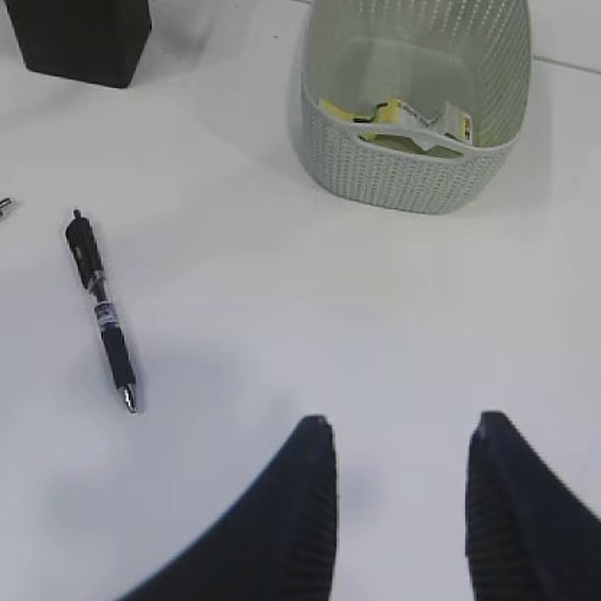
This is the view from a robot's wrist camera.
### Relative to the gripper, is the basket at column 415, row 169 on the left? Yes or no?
No.

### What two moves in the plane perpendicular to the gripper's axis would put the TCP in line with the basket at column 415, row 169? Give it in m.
Right by 0.017 metres / down by 0.048 metres.

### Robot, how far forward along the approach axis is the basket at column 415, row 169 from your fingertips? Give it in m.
0.351 metres.

